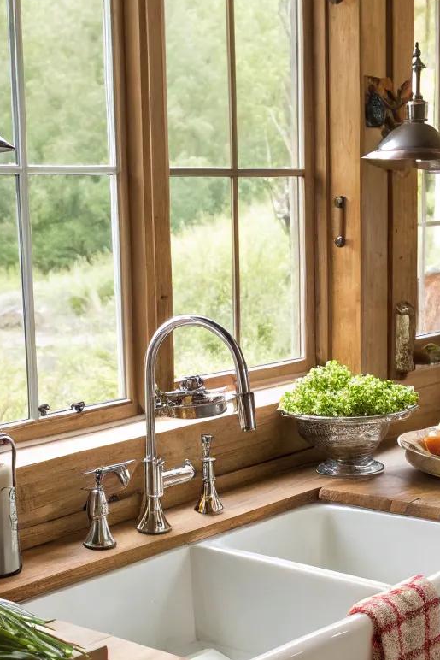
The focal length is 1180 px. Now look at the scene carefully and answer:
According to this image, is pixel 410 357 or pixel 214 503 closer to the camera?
pixel 214 503

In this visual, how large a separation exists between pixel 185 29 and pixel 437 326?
1257 mm

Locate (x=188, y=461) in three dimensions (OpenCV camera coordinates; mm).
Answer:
(-64, 267, 2395)

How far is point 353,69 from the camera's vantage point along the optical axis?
8.95ft

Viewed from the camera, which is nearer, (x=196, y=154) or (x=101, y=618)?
(x=101, y=618)

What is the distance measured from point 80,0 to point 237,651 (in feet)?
4.08

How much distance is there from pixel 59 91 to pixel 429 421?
1.40m

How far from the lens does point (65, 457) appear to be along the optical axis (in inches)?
83.9

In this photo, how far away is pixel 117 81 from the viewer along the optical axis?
2.34 metres

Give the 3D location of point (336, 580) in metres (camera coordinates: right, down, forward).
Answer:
(0.20, 0.43, 1.97)

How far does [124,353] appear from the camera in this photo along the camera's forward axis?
2389 millimetres

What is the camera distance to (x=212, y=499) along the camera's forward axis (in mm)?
2288

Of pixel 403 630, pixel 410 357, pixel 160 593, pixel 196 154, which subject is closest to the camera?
pixel 403 630

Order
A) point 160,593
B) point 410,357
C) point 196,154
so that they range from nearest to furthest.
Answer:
1. point 160,593
2. point 196,154
3. point 410,357

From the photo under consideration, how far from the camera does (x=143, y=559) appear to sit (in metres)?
2.10

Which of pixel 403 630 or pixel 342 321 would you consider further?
pixel 342 321

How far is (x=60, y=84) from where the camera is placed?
2.23 metres

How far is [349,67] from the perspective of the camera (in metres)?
2.73

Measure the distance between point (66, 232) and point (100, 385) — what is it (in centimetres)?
31

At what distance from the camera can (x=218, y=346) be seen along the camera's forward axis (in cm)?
259

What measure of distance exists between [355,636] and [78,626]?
422 millimetres

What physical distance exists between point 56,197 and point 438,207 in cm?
138

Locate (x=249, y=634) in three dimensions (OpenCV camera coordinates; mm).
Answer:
(52, 556, 2126)
